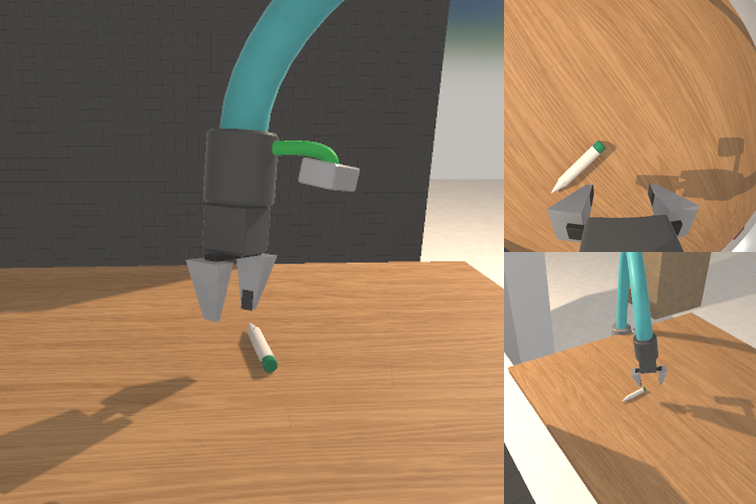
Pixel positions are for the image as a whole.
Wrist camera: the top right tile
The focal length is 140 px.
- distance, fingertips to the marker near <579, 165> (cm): 6.7
